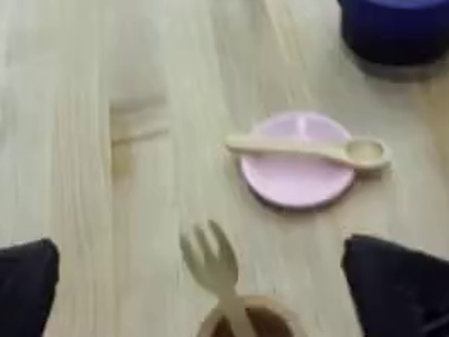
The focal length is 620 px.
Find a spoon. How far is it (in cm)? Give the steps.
Pixel: (363, 154)
Opposite edges: (230, 151), (388, 155)
Size in pixels = sqrt((388 - 230)^2 + (155 - 151)^2) = 158 px
True size: about 10.7 cm
Distance = focal length * true size / size in pixels = 620 * 10.7 / 158 = 42.0 cm
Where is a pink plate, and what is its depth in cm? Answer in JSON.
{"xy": [295, 182], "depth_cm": 42.5}
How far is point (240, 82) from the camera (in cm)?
48.7
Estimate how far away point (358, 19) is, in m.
0.436
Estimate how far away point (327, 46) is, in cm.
49.2
